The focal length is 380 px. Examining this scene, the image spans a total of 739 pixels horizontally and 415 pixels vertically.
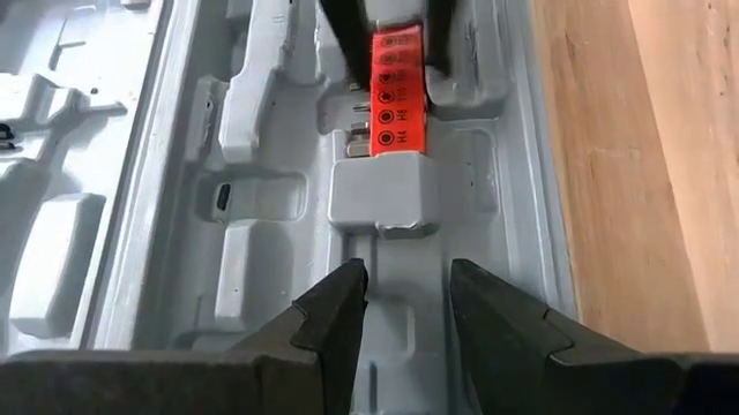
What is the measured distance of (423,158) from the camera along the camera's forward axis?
4.20 inches

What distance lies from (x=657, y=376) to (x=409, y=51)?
110 millimetres

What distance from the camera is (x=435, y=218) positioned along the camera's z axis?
0.104 metres

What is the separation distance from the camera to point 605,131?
0.389 feet

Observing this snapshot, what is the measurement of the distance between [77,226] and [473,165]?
0.128m

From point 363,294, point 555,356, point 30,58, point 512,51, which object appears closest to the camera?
point 555,356

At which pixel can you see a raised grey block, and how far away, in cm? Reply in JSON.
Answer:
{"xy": [381, 189], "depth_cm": 10.5}

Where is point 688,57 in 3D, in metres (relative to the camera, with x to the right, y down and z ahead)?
(0.104, -0.051, 0.121)

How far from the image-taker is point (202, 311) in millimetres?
114

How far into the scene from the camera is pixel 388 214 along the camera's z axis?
102mm

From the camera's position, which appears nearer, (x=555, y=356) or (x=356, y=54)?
(x=555, y=356)

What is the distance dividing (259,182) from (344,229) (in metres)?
0.038

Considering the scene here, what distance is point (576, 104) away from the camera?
0.405 feet

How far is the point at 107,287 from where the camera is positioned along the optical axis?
108mm

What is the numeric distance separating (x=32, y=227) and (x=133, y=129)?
56 mm

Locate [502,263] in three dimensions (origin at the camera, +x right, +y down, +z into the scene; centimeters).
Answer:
(3.7, 1.5, 10.7)

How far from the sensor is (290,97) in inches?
5.21

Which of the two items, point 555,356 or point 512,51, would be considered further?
point 512,51
